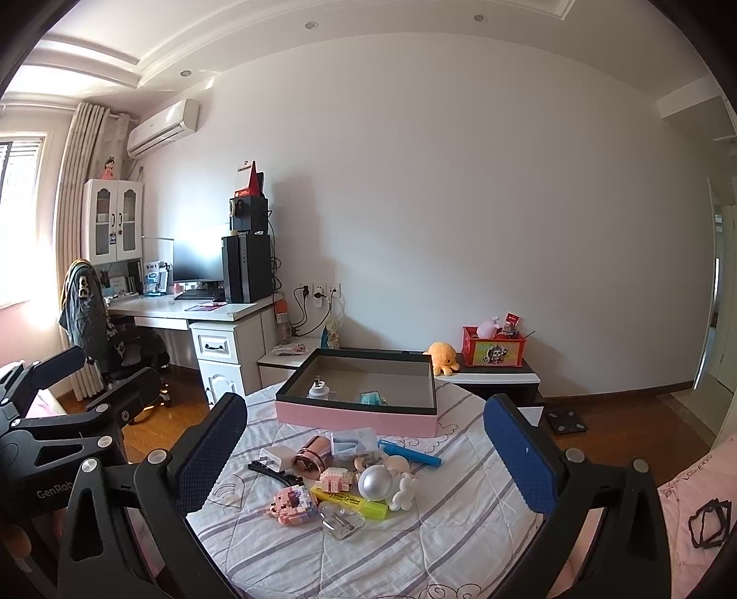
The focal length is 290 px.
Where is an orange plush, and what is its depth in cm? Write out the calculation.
Location: (441, 356)
Edge pixels: (434, 342), (451, 374)
Size in pixels = √((451 - 434)² + (374 - 342)²) = 36 px
True size ≈ 18.4 cm
Depth = focal length × true size / size in pixels = 290 × 18.4 / 36 = 148.2 cm
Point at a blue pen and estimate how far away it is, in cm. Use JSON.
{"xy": [409, 452], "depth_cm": 38.0}
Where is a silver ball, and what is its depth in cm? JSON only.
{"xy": [376, 482], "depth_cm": 29.4}
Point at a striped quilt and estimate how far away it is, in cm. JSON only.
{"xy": [414, 553], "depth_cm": 22.2}
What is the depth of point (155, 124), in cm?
145.6
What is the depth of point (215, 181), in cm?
166.3
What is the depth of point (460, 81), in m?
1.266
